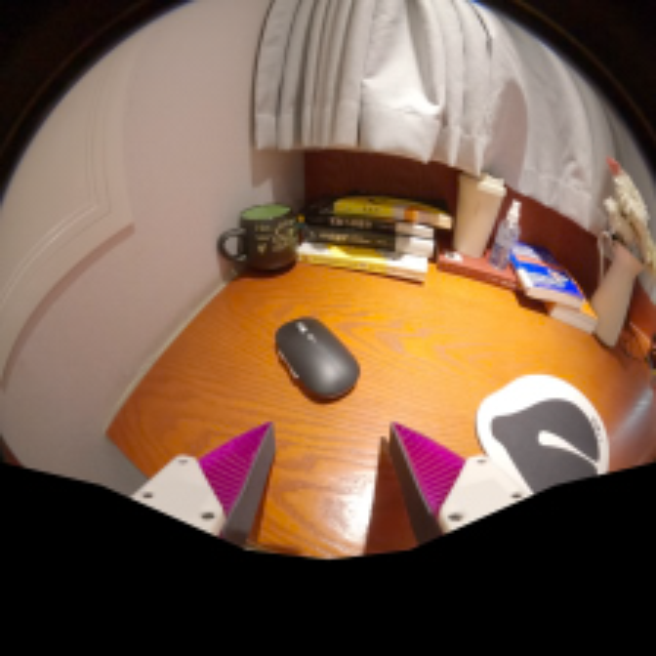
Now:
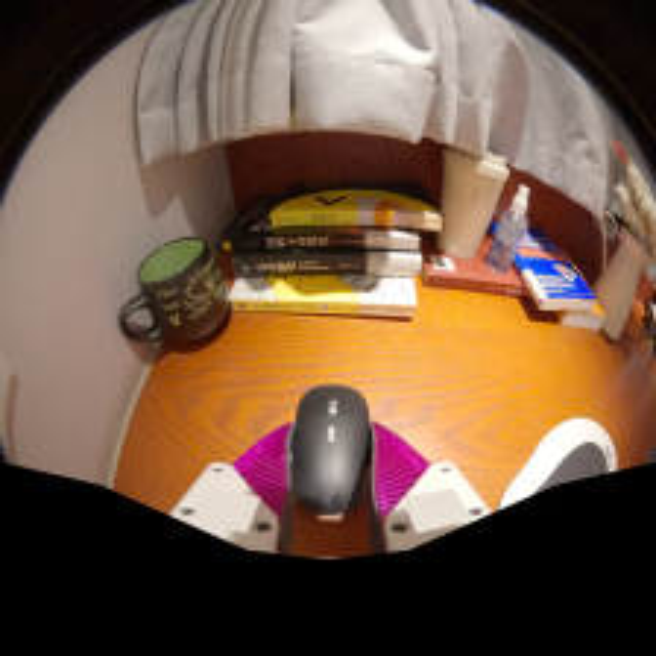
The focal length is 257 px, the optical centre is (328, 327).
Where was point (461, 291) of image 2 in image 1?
[465, 277]
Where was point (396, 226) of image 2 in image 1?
[419, 222]
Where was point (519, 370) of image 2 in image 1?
[503, 330]
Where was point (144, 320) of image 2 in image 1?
[233, 250]
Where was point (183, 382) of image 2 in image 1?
[253, 293]
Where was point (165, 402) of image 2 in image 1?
[235, 303]
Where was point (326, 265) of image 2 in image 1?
[368, 239]
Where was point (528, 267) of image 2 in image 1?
[522, 267]
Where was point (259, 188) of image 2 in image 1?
[325, 190]
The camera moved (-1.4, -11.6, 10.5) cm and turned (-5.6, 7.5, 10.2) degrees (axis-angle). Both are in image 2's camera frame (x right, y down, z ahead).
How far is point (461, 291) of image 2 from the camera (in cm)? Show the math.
Same point in image 1: (465, 277)
Lens distortion: too large to triangulate
Depth by eye ~ 31.3 cm
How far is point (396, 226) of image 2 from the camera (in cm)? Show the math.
Same point in image 1: (419, 222)
Lens distortion: too large to triangulate
Depth by eye ~ 27.2 cm
